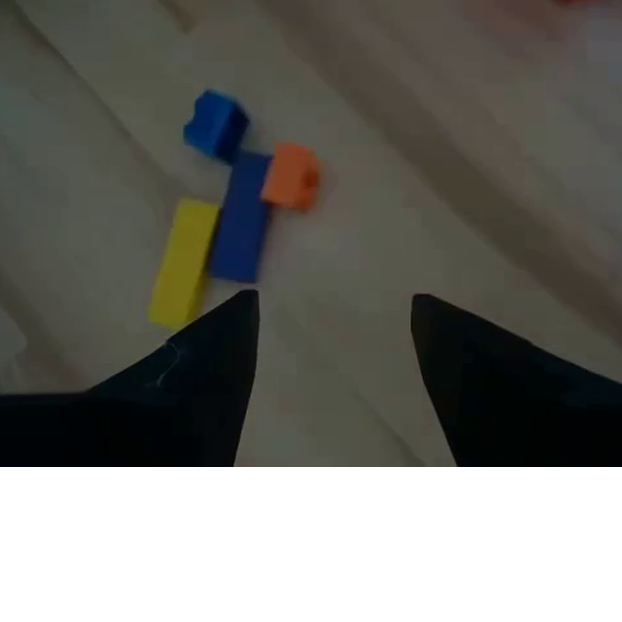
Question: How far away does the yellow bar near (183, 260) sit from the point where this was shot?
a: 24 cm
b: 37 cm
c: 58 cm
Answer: a

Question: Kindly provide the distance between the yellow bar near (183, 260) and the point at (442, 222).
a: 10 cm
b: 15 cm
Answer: b

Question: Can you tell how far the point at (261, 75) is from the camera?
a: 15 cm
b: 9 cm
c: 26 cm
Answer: c

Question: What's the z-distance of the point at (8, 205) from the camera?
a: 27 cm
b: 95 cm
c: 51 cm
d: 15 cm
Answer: a

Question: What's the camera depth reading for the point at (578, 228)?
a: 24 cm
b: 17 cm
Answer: a

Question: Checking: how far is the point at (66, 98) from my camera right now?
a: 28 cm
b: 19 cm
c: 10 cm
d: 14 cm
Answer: a

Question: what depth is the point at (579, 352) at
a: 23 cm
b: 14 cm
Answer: a

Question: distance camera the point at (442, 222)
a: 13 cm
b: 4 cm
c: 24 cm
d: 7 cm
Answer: c

